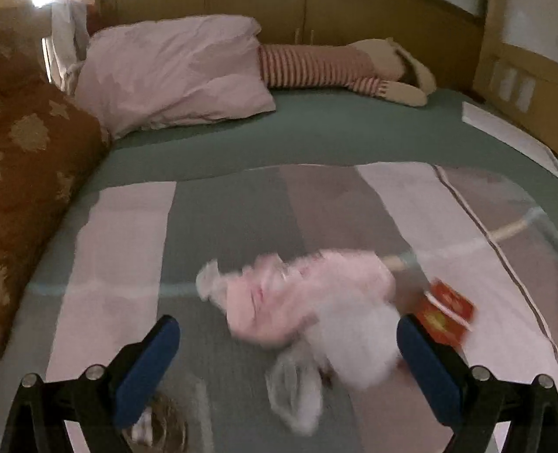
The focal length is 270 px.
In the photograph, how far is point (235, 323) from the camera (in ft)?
0.62

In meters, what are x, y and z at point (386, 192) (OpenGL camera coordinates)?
(0.152, 0.049, -0.360)

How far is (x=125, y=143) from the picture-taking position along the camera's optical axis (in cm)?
47.8

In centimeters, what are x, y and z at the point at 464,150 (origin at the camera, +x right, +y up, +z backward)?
(43.9, 18.9, -51.3)

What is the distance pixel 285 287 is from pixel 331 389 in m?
0.09

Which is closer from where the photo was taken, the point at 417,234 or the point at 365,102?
the point at 417,234

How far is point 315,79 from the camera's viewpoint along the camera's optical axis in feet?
2.35

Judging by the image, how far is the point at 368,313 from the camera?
0.15 meters

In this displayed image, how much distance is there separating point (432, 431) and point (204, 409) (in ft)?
0.60

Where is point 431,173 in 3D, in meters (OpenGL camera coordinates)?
(0.261, 0.095, -0.405)

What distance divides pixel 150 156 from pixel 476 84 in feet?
5.46

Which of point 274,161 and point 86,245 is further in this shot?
point 274,161

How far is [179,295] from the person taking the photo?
236mm

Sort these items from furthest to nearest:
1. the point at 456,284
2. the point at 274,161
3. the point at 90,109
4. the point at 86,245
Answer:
the point at 90,109
the point at 274,161
the point at 86,245
the point at 456,284

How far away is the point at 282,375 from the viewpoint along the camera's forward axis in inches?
7.18

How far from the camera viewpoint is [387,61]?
719mm

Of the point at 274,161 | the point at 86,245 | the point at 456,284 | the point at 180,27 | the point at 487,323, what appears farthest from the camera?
the point at 180,27

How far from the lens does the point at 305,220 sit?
31.5 centimetres

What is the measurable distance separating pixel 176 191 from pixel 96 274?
0.517 ft

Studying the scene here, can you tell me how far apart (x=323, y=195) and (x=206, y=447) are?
311 mm

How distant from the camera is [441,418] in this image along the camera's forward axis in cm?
5.6

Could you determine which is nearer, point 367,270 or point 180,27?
point 367,270

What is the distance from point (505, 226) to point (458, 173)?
0.14m
